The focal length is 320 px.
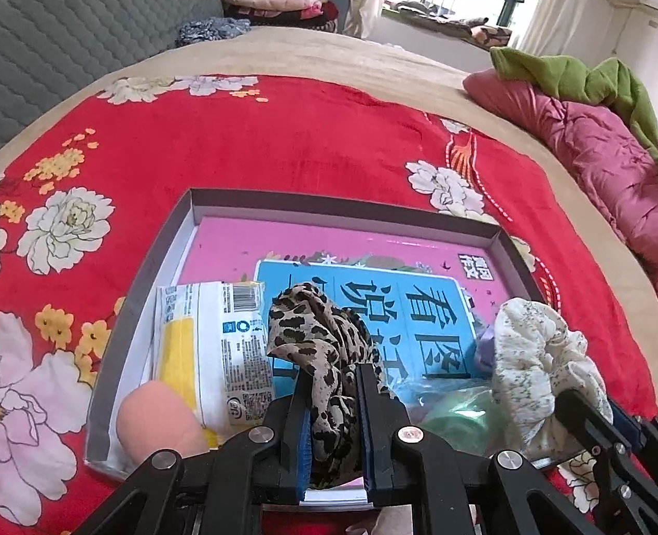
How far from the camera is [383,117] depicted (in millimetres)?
470

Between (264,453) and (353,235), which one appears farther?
(353,235)

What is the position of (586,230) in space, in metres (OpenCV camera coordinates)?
(0.470, -0.079, 0.445)

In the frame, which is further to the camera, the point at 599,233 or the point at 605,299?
the point at 599,233

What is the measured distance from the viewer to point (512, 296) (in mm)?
263

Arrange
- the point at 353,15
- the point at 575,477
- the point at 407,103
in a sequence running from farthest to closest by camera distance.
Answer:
the point at 353,15 > the point at 407,103 > the point at 575,477

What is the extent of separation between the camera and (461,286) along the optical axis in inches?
10.33

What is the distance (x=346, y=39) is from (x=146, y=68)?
1010 millimetres

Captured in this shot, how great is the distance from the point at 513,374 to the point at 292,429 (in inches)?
4.54

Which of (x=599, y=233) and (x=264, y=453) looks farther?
(x=599, y=233)

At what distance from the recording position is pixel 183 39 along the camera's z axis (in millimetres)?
863

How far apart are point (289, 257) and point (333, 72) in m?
0.645

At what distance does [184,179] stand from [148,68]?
22.50 inches

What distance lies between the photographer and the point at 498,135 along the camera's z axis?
2.120 ft

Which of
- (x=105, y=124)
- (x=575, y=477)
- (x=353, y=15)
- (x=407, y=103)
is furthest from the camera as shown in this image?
(x=353, y=15)

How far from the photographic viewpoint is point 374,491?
0.196 ft

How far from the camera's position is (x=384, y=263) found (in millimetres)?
265

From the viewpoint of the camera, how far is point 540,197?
0.427 metres

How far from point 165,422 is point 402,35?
2909 mm

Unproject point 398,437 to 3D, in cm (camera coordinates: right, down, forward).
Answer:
(1.8, 4.3, 7.2)

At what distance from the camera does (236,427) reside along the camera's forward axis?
14.3 centimetres

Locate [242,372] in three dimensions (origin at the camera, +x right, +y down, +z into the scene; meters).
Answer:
(-0.047, 0.057, 0.163)

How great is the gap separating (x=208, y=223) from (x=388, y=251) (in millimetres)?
159
